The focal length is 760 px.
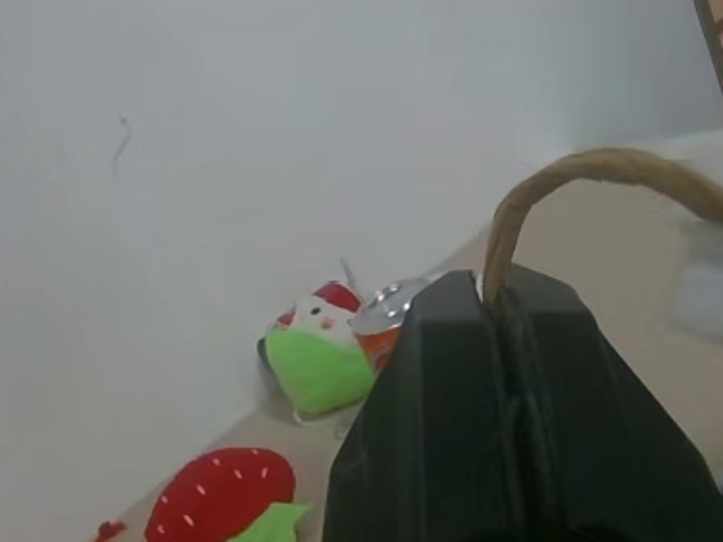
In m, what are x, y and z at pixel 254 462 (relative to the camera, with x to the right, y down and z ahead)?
(-0.063, 0.115, 0.468)

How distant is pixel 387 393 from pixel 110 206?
56.8cm

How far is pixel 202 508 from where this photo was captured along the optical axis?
0.446 metres

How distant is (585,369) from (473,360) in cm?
1.0

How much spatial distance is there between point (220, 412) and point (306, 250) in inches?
6.39

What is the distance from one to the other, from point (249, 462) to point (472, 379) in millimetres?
418

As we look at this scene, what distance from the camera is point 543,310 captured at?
76mm

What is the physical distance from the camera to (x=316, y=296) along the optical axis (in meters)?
0.614

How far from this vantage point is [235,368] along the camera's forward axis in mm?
646

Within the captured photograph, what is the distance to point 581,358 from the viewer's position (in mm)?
70

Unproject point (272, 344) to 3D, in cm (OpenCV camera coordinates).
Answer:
(-6.8, 5.7, 60.0)

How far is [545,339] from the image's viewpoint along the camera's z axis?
72 mm

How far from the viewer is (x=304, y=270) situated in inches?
27.42

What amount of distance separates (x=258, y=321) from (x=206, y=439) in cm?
10.5

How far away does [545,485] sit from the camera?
0.061m

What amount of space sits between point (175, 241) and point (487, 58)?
427 mm

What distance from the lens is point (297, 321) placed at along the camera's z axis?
0.599 metres

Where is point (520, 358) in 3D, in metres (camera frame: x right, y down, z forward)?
(0.015, 0.008, 0.072)
